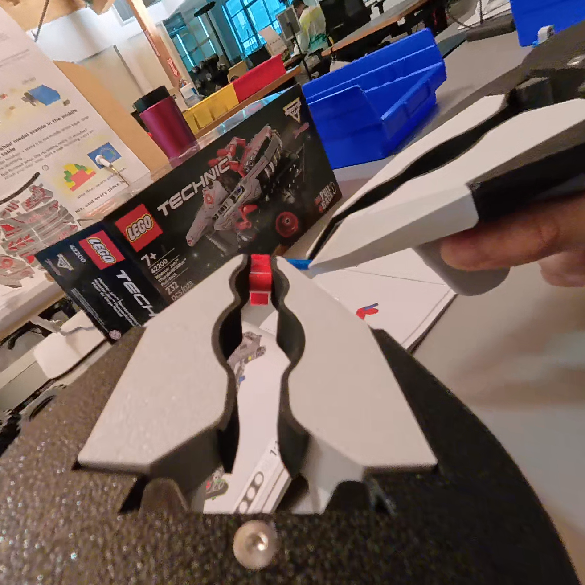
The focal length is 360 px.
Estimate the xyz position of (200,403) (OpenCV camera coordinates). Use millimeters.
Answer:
(-20, 24, 73)

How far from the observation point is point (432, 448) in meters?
0.07

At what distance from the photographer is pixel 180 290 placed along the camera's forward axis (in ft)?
1.08

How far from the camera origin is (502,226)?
0.13 m

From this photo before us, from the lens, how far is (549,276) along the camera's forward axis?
17.8cm

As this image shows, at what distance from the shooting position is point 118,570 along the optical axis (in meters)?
0.04

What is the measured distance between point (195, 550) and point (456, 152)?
16.0 cm

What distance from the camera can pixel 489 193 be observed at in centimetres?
12.0

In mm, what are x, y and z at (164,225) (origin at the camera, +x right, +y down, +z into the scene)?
(-116, -59, 310)

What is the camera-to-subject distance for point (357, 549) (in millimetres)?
50

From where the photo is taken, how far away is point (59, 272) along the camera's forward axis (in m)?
0.31

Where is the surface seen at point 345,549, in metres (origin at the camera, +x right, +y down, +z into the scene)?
(0.007, 0.036, 0.050)

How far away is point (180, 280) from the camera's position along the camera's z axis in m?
0.33
